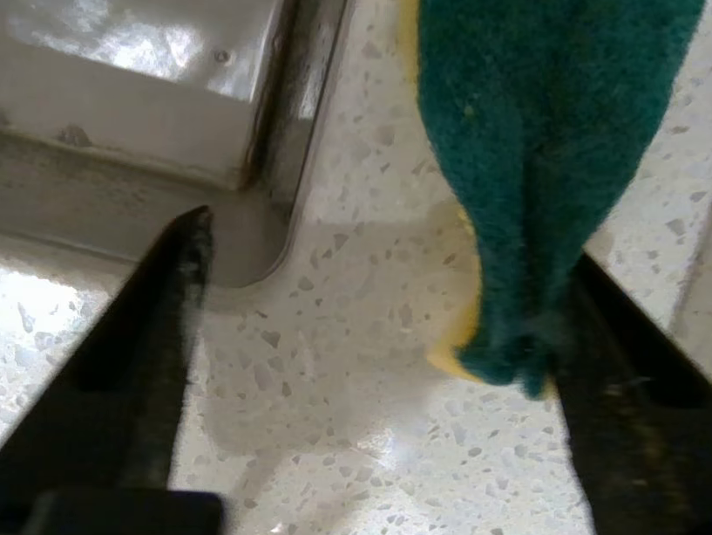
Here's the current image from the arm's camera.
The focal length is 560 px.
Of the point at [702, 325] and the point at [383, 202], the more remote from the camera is the point at [702, 325].
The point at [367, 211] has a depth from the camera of 13.7 cm.
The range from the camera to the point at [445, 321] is 14.4 cm.
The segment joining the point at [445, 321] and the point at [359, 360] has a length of 2.4 cm.
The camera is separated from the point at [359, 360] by 14.2 cm.
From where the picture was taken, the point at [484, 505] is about 15.5 cm away.
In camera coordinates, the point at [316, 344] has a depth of 13.9 cm.
